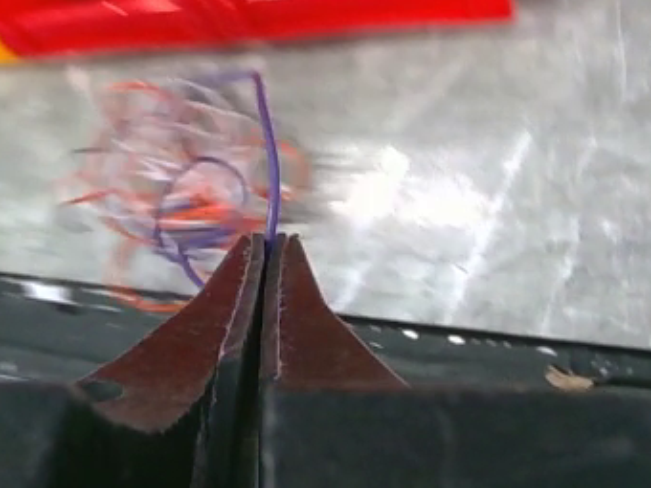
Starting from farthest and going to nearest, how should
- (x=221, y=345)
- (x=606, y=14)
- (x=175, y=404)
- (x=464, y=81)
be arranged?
(x=464, y=81)
(x=606, y=14)
(x=221, y=345)
(x=175, y=404)

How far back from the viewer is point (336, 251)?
13.93 inches

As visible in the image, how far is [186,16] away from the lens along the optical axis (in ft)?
0.99

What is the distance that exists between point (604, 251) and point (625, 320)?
29 millimetres

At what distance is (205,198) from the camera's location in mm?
375

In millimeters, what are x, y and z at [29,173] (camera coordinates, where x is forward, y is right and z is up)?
(420, -169, 40)

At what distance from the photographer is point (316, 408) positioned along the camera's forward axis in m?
0.03

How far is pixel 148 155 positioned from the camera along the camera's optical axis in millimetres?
383

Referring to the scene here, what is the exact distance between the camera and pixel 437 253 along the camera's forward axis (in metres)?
0.33

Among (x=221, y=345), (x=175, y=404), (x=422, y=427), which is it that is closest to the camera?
(x=422, y=427)

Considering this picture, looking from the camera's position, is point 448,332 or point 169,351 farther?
point 448,332

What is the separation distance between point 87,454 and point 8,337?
456 millimetres

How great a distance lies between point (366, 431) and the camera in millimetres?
34

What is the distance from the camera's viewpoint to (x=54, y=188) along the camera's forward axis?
414mm

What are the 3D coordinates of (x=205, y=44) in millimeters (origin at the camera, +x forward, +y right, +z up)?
(320, -52, 87)

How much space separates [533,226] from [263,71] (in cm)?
13.9

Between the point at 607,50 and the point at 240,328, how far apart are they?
237 millimetres

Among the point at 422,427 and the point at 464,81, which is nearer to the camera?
the point at 422,427

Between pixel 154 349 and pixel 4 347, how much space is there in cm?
41.2

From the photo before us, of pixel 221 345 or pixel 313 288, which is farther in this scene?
pixel 313 288

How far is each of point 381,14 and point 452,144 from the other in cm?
6.7

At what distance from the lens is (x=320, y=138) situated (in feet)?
1.12

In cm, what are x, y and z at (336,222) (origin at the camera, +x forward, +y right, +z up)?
(35.0, 0.5, 1.0)
